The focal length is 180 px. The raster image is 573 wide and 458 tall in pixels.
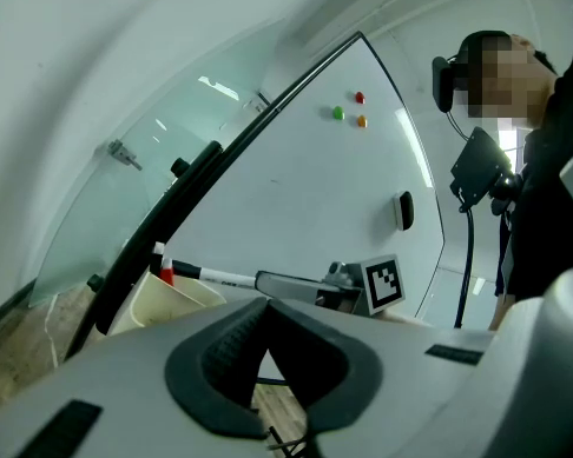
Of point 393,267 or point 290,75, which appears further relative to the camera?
point 290,75

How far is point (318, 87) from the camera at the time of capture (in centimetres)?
27.8

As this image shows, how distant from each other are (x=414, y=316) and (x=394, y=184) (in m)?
0.748

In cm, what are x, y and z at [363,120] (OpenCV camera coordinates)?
(17.5, -23.4, 33.8)

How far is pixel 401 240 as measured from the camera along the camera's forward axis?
0.518m

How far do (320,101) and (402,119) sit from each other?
357 mm

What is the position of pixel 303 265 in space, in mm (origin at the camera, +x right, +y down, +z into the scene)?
(31, 67, 324)

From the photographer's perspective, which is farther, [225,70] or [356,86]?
[225,70]

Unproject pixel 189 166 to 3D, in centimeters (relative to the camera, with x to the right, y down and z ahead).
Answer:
(-11.9, -7.6, 19.1)

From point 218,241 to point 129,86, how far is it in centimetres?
70.2

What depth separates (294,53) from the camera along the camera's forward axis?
1.521 m

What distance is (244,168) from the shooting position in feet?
0.788

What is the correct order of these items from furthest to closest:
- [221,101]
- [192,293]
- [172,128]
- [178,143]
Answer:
[221,101] > [178,143] > [172,128] > [192,293]

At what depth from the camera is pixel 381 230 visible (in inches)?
17.37

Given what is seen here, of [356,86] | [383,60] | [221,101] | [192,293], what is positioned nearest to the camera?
[192,293]

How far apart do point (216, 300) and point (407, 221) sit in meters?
0.503

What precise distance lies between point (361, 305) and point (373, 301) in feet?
0.049

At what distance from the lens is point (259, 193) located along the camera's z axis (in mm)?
259

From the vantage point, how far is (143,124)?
0.599 metres

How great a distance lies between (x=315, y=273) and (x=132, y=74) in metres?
0.822

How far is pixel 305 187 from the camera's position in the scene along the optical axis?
11.73 inches

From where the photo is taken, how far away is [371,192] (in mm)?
397

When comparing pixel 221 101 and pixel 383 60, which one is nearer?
pixel 221 101
